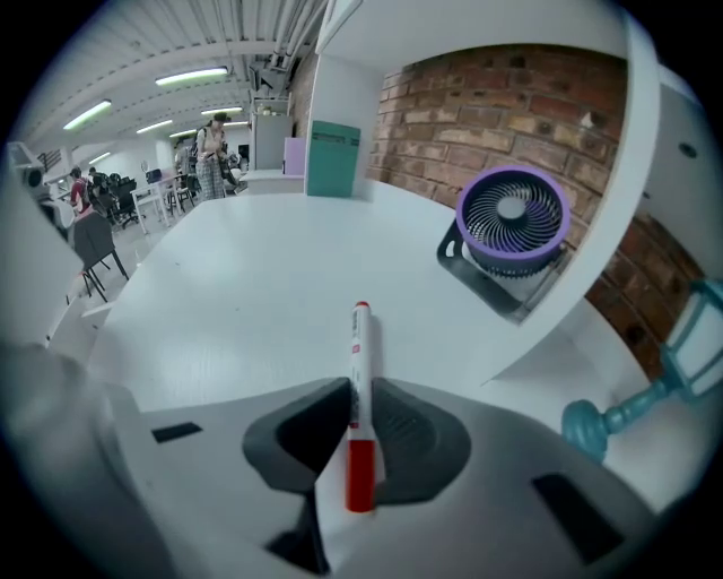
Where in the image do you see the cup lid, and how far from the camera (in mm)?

I can't spot any cup lid.

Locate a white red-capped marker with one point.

[358, 374]

